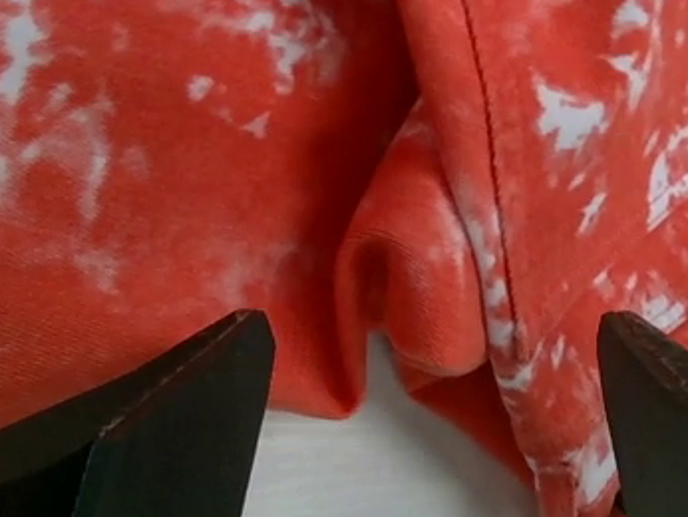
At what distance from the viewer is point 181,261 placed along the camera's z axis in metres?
0.172

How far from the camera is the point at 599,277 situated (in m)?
0.238

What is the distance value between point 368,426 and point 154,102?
12.9 centimetres

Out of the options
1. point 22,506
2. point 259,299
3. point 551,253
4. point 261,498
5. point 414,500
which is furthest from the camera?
point 414,500

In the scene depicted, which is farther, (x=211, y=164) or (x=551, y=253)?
(x=551, y=253)

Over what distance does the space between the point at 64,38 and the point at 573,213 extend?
13.0 centimetres

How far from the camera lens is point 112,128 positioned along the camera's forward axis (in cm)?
15.8

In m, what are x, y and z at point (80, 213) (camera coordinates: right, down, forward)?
(-0.049, -0.009, 0.156)

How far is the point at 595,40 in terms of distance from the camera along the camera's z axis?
0.191 meters

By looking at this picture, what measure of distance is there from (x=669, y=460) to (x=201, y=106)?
11.9cm

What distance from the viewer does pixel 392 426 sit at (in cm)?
25.3

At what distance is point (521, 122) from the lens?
7.21 inches

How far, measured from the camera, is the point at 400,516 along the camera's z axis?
25.4 cm

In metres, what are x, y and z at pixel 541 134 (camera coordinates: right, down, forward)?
(0.049, -0.031, 0.186)

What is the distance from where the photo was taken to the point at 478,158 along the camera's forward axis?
180 millimetres

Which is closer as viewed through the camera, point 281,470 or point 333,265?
point 333,265

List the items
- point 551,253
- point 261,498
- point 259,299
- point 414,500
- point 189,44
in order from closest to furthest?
point 189,44 < point 259,299 < point 551,253 < point 261,498 < point 414,500

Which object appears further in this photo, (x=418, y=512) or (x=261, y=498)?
(x=418, y=512)

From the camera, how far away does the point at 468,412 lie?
0.253 metres

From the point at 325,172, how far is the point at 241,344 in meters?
0.074

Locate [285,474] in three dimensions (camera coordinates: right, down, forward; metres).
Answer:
(-0.016, 0.063, 0.236)

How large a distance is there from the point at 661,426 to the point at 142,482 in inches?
2.65

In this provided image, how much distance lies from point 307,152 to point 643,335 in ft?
0.331
